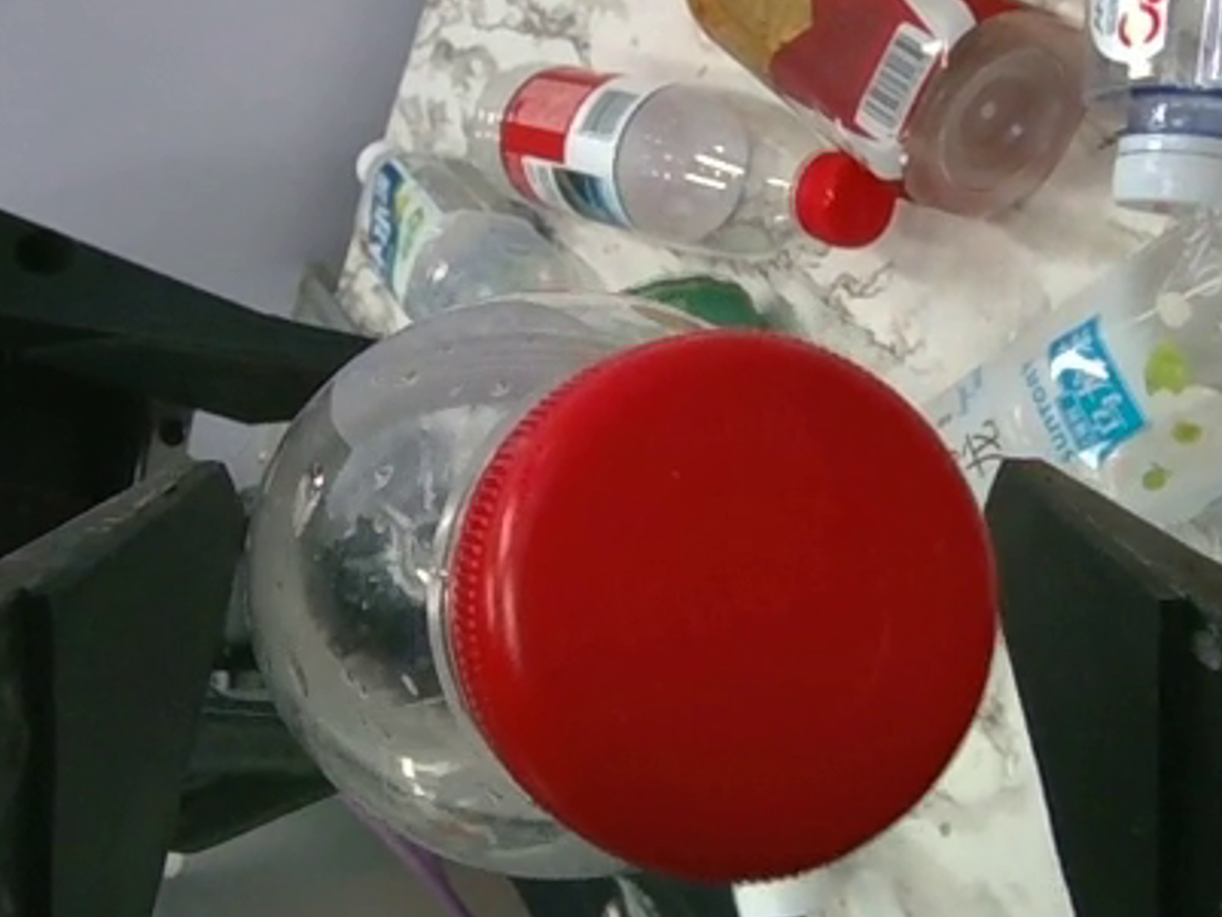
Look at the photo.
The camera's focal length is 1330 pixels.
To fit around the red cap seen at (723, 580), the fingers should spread 3 cm.
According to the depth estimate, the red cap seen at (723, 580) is 8 cm from the camera.
